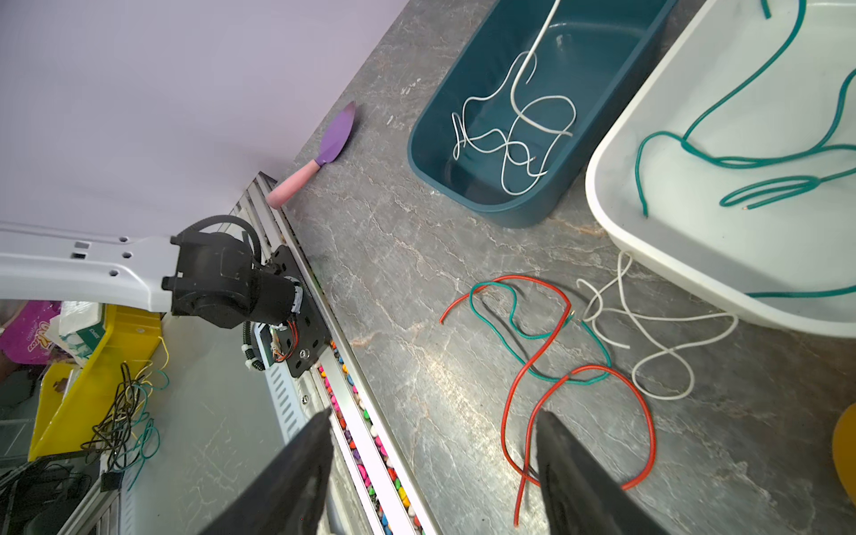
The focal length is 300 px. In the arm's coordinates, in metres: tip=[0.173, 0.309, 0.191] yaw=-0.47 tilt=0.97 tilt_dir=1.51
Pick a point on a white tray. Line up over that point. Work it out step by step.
White tray: pixel (783, 246)
Where the gripper would land: (543, 405)
Error right in the picture ~ 0.164 m
Error up in the picture ~ 0.090 m
Picture right, in the arm's axes = (cos(yaw), sin(yaw)) = (cos(-0.47), sin(-0.47)) = (0.892, -0.453)
Picture up, in the arm's axes = (-sin(yaw), cos(yaw)) = (0.453, 0.892)
Move = error right * picture right + error up * picture up = 0.164 * (0.892, -0.453) + 0.090 * (0.453, 0.892) = (0.187, 0.006) m
Target = tip + move = (0.173, 0.309) + (0.187, 0.006) = (0.360, 0.315) m
Length of the move = sqrt(0.187**2 + 0.006**2) = 0.187 m
Lined up before moving (within 0.02 m)? 0.187 >= 0.02, so no
